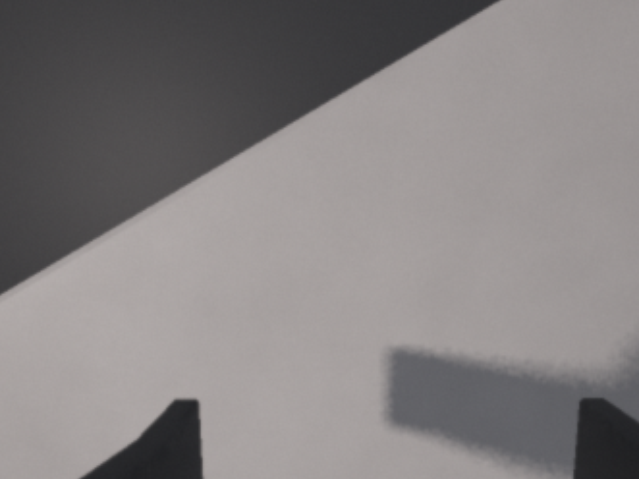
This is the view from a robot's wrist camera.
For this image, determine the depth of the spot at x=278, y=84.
94.1 cm
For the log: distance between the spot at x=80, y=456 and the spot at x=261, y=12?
83.9 cm
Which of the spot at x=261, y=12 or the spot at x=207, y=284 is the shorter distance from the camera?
The spot at x=207, y=284
